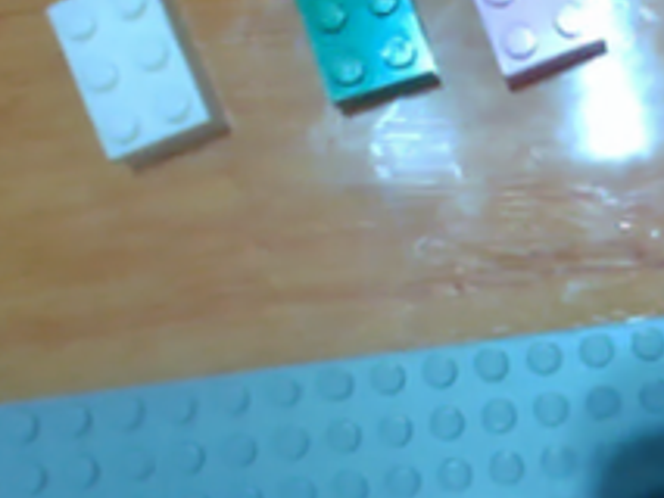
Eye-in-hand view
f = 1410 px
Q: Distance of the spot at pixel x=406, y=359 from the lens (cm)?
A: 21.4 cm
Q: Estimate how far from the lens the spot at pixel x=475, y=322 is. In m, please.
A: 0.215 m
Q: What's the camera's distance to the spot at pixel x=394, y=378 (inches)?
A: 8.4 in
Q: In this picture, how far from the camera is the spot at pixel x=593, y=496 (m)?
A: 0.207 m
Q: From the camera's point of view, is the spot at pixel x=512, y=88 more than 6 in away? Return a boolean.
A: true
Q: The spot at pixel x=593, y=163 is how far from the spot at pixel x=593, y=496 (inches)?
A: 2.0 in
